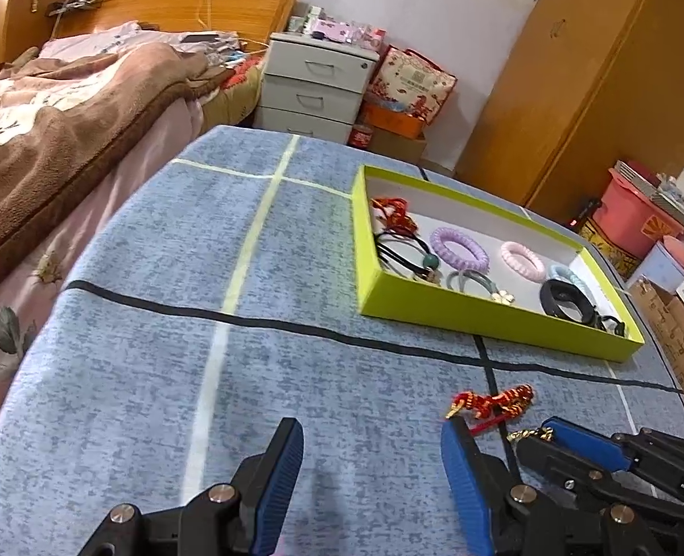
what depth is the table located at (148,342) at The distance between the lens and the table located at (148,342) is 14.9 cm.
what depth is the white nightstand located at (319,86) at The distance between the lens and the white nightstand located at (319,86) is 116.7 cm.
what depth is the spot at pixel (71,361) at The distance between the lens and the spot at pixel (71,361) is 12.5 cm.
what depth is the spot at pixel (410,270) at The distance between the lens and the spot at pixel (410,270) is 23.3 cm.
